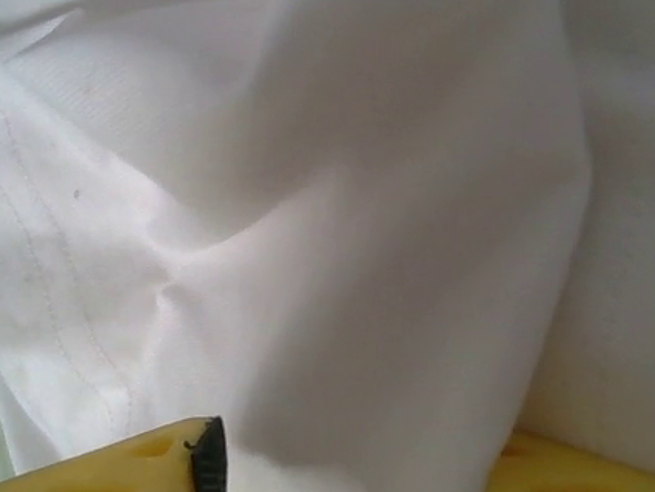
> Looking at this photo, what's the depth of the surface at column 440, row 212? (in inches) No need to be exact.
approx. 3 in
> Between the surface at column 440, row 212 and the surface at column 198, row 20, how far is it? (in inches) No need to be exact.
approx. 2 in
> Determine whether the surface at column 347, row 429 is located at a distance greater than 2 in from the camera. Reply YES or NO.
YES
